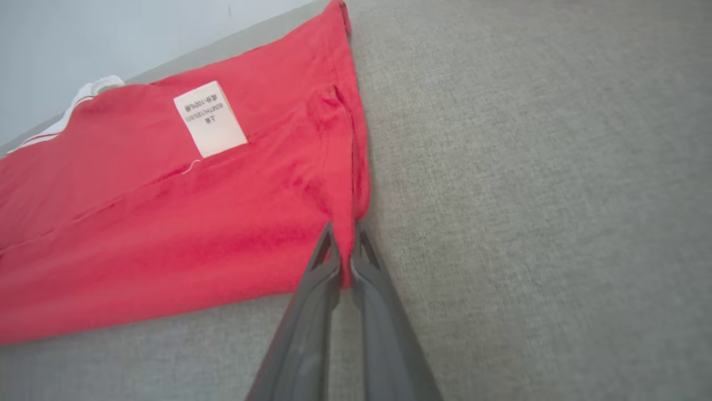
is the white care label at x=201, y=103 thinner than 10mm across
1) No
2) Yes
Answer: 1) No
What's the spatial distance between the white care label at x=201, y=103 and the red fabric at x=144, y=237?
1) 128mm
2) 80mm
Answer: 2) 80mm
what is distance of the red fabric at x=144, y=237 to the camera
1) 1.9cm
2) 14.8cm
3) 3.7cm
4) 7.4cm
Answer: 2) 14.8cm
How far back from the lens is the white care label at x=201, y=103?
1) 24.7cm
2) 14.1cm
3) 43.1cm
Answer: 2) 14.1cm
